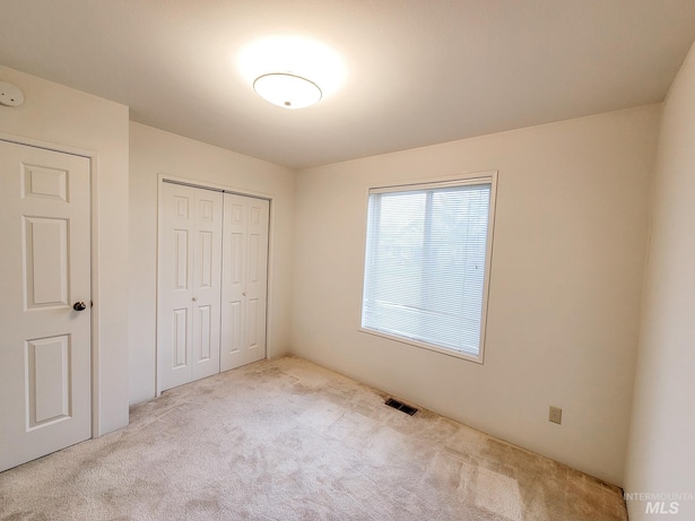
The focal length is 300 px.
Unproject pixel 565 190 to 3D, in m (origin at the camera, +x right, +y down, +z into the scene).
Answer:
(1.51, -0.49, 2.08)

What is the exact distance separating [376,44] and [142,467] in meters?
2.77

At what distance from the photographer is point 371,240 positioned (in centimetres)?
321

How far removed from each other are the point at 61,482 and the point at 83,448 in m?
0.32

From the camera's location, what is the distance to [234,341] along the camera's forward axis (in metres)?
3.39

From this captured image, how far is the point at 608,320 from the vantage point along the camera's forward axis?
6.34 feet

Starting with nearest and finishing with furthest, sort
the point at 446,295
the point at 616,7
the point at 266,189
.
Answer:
the point at 616,7 → the point at 446,295 → the point at 266,189

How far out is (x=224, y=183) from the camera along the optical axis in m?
3.09

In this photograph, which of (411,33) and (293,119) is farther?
(293,119)

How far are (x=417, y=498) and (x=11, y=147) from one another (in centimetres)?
317

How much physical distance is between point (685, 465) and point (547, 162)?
5.95ft

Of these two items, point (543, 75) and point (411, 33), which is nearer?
point (411, 33)

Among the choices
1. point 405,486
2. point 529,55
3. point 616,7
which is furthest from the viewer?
point 405,486

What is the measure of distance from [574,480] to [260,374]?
9.20 feet

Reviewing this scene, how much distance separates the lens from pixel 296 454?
2063mm

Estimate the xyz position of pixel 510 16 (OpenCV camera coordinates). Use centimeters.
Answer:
(65, -98, 120)

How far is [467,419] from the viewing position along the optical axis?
2502 mm

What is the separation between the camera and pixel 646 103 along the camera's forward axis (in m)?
1.80

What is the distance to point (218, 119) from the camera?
2.31 metres

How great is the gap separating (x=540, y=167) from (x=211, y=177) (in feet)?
9.53

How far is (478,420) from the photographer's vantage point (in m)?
2.45

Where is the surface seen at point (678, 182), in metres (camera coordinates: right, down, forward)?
(1.50, -0.35, 1.37)

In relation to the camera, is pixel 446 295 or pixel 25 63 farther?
pixel 446 295
